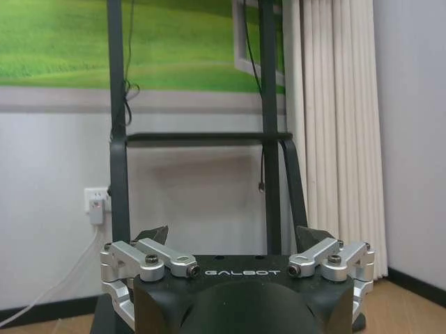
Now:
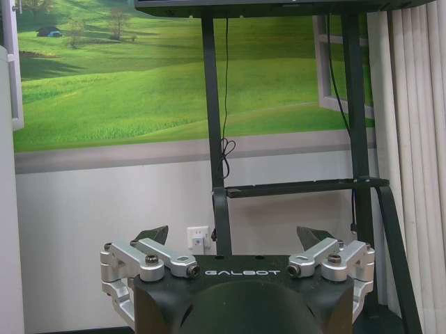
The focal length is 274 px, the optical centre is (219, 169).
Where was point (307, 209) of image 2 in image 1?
[219, 172]
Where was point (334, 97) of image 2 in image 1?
[249, 60]
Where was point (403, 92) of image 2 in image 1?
[309, 58]
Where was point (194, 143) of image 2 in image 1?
[94, 92]
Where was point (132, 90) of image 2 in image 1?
[15, 20]
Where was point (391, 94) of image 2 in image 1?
[300, 58]
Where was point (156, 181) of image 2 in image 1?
[46, 133]
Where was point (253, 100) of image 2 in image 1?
[165, 52]
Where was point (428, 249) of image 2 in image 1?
[325, 207]
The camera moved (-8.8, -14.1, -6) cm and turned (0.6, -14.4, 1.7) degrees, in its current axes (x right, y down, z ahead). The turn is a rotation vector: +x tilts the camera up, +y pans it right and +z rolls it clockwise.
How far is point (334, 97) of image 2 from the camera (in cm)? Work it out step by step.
Match in image 1: (249, 60)
Lens distortion: small
Corrected for the turn = (249, 60) rotated by (-0.6, 14.4, -1.7) degrees = (318, 55)
Shift in y = 55 - 97 = -42 px
Pixels from centre = 55 - 169 = -114 px
Depth = (focal length × move down - pixels from centre × move ahead) / shift = (274 × (-14.1) - (-114) × (-6)) / (-42) = (-3863.4 - 684) / (-42) = -4547.4 / (-42) = 108.3 cm
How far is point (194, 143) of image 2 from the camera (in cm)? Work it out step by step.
Match in image 1: (94, 92)
Lens distortion: small
Corrected for the turn = (94, 92) rotated by (-0.6, 14.4, -1.7) degrees = (168, 103)
Shift in y = 103 - 143 = -40 px
Pixels from centre = 103 - 169 = -66 px
Depth = (focal length × move down - pixels from centre × move ahead) / shift = (274 × (-14.1) - (-66) × (-6)) / (-40) = (-3863.4 - 396) / (-40) = -4259.4 / (-40) = 106.5 cm
